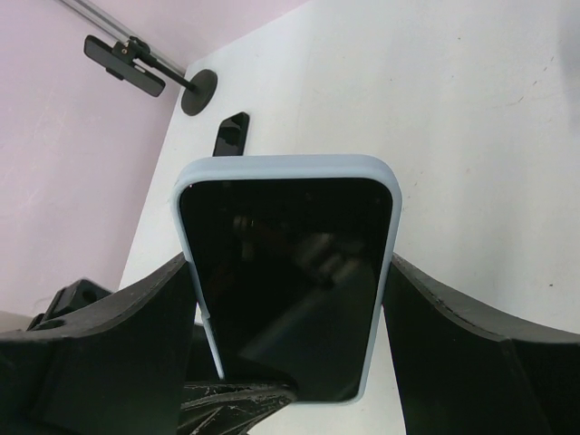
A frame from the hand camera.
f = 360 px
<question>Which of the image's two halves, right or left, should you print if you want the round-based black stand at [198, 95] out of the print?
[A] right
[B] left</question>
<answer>[A] right</answer>
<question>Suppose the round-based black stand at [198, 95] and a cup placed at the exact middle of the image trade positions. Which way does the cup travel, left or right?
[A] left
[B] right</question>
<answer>[A] left</answer>
